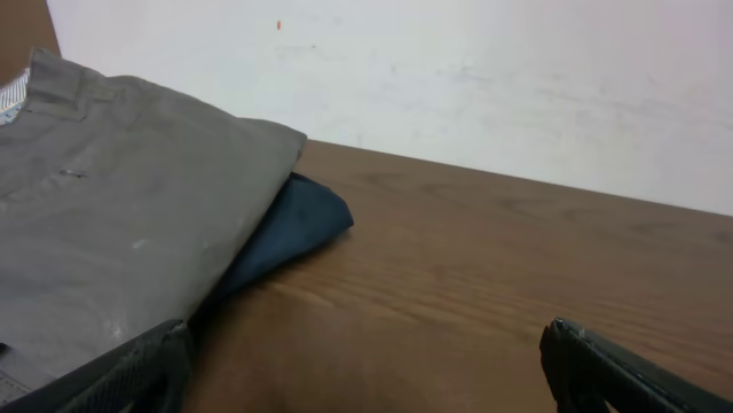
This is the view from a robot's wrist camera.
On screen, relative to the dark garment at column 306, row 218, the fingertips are lower.
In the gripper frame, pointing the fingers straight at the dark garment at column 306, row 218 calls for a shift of 5.6 centimeters to the left and 8.4 centimeters down.
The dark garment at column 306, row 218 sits 24.7 centimeters from the gripper's fingertips.
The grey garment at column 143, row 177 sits 20.5 centimeters from the gripper's fingertips.
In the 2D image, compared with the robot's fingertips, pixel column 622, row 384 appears lower.
